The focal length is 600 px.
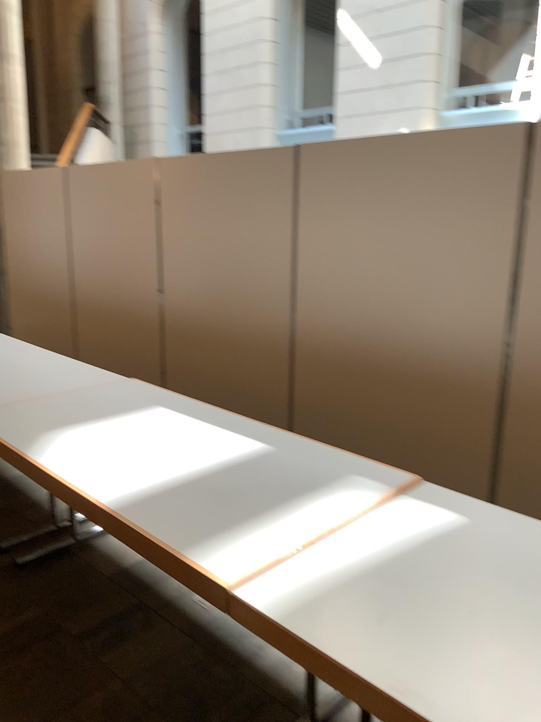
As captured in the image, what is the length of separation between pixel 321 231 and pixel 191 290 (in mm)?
1149

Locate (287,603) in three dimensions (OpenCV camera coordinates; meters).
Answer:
(0.04, 0.55, 1.32)

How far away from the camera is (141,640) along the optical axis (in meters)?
2.25

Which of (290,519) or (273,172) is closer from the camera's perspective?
(290,519)

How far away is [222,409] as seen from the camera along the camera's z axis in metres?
3.85

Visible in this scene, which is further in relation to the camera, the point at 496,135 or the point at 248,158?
the point at 248,158

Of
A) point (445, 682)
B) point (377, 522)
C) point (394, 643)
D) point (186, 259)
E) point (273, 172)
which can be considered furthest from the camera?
point (186, 259)

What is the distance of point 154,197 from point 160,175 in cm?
16

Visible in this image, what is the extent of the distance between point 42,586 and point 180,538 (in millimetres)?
1342

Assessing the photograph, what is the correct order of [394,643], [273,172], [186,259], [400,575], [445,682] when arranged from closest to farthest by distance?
[445,682] → [394,643] → [400,575] → [273,172] → [186,259]

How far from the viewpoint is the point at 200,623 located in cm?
231

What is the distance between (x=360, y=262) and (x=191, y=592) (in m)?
1.99

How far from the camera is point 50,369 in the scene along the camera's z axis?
324cm

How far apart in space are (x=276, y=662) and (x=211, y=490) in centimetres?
75

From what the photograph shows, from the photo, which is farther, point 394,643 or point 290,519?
point 290,519

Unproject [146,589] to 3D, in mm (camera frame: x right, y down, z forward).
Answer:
(-524, 1007, 2557)

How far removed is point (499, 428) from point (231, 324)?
69.4 inches

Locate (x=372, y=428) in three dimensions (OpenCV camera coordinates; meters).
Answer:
(0.54, 0.40, 3.15)

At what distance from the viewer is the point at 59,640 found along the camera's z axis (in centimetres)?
224

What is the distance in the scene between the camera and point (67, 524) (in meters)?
3.06

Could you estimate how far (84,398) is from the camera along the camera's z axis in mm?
2754

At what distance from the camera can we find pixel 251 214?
353 centimetres

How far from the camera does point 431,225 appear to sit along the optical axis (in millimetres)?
2754
